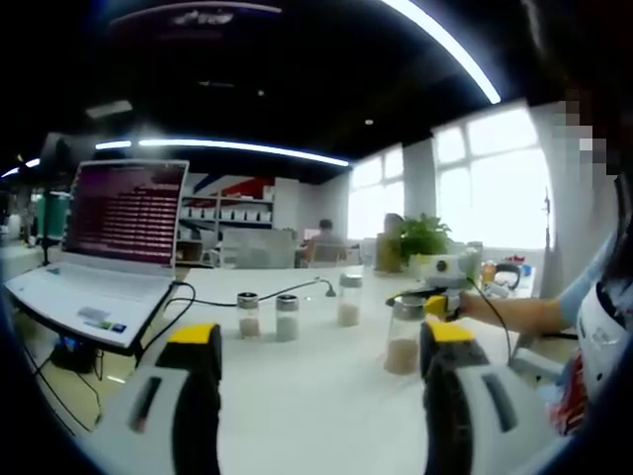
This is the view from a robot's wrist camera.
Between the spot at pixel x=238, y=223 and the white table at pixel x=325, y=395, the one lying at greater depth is the spot at pixel x=238, y=223.
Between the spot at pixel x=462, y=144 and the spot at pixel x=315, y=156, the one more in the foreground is the spot at pixel x=462, y=144.
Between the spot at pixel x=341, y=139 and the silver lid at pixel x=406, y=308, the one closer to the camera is the silver lid at pixel x=406, y=308.
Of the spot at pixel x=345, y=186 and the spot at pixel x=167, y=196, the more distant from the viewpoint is the spot at pixel x=345, y=186.
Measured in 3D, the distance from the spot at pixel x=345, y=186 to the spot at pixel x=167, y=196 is 4.87m.
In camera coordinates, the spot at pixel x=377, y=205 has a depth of 3.92m.
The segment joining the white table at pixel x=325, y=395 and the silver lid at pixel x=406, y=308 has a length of 0.17m.
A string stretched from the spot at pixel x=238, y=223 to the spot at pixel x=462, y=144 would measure 4.96m.
